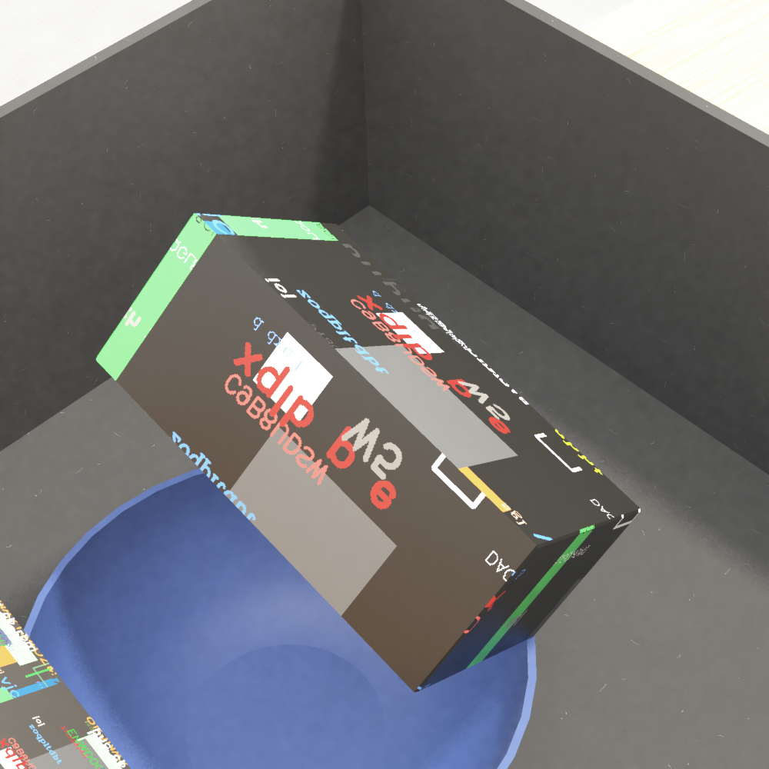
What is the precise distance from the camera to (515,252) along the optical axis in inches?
30.68

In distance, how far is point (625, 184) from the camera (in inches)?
27.29

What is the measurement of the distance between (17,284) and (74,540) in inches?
4.39

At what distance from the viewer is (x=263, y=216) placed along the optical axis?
79.4 centimetres

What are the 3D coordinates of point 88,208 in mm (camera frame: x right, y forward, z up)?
(-125, 705, 75)

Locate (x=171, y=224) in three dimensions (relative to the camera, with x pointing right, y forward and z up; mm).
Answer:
(-95, 749, 72)

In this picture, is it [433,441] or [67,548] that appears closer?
[433,441]

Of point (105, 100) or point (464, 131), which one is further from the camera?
point (464, 131)

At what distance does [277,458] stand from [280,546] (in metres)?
0.029

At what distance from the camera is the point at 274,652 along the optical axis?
0.669 m

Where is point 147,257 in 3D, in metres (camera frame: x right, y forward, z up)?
(-0.107, 0.749, 0.057)

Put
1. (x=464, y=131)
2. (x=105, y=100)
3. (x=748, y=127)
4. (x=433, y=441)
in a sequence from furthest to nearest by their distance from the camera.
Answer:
(x=464, y=131) → (x=105, y=100) → (x=748, y=127) → (x=433, y=441)

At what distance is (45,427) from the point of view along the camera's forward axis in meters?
0.757

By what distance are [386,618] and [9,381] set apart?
10.59 inches

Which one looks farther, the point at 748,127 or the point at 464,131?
the point at 464,131

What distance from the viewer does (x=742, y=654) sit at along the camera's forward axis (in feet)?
2.191

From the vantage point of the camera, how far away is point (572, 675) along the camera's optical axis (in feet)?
2.176

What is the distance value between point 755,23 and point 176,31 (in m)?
0.408

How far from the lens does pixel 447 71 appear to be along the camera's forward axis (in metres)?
0.741

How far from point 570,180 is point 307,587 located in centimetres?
20.8

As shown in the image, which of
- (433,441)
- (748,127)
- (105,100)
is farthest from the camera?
(105,100)

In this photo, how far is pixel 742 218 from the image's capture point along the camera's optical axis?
65.2 centimetres

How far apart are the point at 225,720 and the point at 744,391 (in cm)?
25.7
